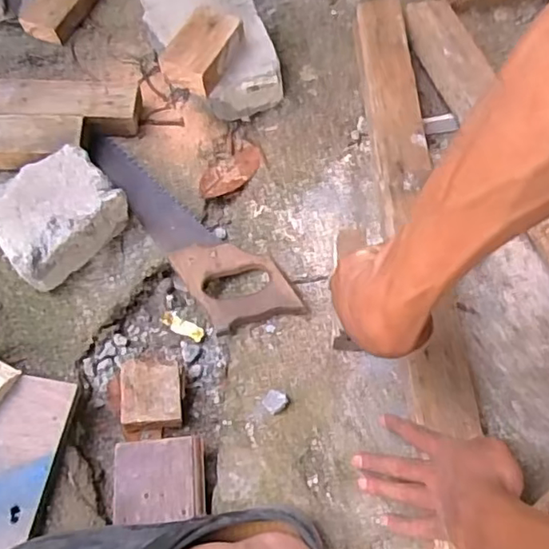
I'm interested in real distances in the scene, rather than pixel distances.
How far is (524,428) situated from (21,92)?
0.690 m

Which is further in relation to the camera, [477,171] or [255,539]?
[255,539]

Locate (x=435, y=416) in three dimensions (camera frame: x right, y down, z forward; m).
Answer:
(0.151, 0.133, 0.550)

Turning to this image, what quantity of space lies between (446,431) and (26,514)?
15.42 inches

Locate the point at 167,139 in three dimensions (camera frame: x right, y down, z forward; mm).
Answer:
(-136, -172, 752)

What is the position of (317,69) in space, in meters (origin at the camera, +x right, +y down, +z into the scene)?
(0.059, -0.277, 0.802)

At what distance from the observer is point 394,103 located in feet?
2.372

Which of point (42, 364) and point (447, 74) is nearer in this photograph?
point (42, 364)

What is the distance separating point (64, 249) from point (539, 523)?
0.501 meters

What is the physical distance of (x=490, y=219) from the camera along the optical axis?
28.4cm

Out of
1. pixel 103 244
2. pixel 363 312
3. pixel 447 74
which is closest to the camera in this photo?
pixel 363 312

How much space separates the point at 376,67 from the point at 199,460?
1.679 ft

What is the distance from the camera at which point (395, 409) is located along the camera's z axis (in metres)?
0.600

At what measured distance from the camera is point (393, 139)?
69.5 cm

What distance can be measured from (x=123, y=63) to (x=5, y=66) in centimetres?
15.3

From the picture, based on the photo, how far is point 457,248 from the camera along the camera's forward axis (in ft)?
0.999

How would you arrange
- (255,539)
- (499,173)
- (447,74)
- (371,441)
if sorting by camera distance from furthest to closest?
(447,74)
(371,441)
(255,539)
(499,173)

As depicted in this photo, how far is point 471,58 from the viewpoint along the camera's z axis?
2.495 ft

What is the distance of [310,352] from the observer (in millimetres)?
626

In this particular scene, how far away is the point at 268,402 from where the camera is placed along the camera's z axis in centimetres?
59.4

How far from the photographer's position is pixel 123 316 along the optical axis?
0.677m

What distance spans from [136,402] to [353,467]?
0.226 meters

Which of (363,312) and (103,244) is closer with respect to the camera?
(363,312)
